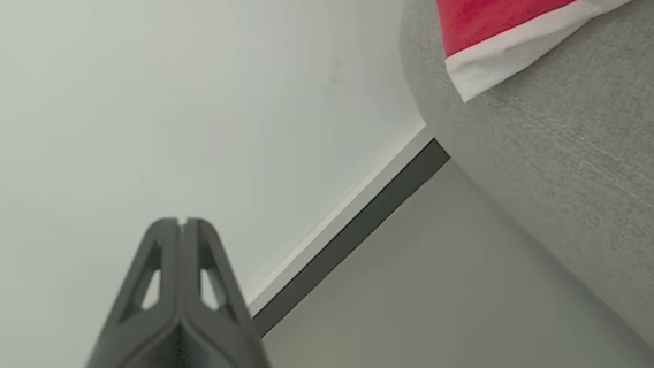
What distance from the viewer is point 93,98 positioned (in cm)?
62.3

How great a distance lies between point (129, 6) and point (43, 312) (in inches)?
18.01

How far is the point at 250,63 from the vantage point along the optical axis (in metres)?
0.66

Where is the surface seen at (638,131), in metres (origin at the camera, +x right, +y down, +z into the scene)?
(0.117, -0.020, 0.249)

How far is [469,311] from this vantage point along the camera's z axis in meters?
0.67

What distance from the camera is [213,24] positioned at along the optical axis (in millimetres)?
628

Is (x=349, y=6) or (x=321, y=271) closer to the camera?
(x=349, y=6)

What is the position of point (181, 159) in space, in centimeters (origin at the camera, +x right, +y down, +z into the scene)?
(-18.4, -3.2, 69.5)

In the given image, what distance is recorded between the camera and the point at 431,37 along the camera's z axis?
390 millimetres

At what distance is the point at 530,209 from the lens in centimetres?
34.1

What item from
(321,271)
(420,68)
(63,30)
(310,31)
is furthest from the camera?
(321,271)

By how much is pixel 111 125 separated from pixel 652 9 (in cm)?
54.8

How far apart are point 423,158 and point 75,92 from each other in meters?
0.46

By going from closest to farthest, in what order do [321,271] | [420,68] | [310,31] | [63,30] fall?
1. [420,68]
2. [63,30]
3. [310,31]
4. [321,271]

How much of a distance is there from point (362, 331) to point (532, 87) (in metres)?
0.52

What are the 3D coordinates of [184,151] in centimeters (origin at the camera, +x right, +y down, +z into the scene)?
(-17.8, -4.2, 69.0)

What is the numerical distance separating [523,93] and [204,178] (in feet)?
1.58

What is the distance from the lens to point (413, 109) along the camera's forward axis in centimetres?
76.4

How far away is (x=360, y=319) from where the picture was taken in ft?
2.53

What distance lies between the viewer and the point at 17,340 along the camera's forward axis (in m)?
0.75

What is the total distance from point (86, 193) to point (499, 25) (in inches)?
21.72

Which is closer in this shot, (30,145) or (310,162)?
(30,145)

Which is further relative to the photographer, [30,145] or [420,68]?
[30,145]
